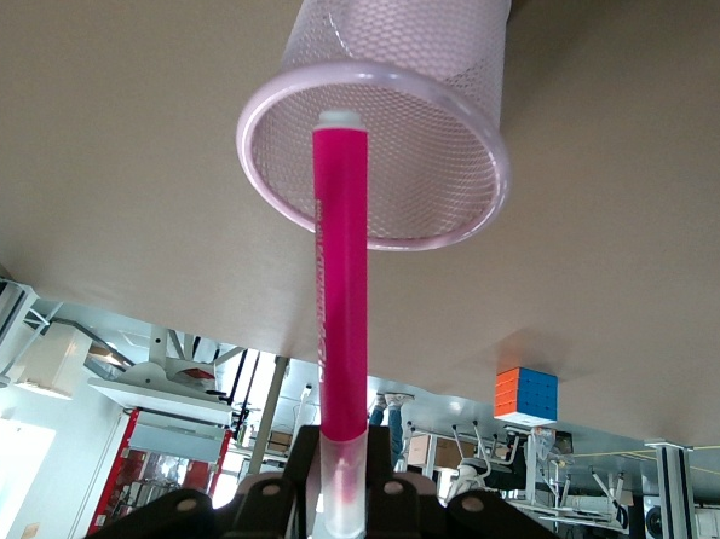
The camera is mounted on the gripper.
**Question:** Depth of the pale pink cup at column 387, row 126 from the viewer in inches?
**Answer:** 7.3 inches

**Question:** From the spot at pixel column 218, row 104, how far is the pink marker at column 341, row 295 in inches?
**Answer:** 7.7 inches

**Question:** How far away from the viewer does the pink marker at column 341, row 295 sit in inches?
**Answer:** 4.8 inches

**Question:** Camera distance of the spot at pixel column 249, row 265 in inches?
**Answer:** 18.1 inches

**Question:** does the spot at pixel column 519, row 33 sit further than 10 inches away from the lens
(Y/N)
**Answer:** N

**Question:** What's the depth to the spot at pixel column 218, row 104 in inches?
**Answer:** 10.7 inches

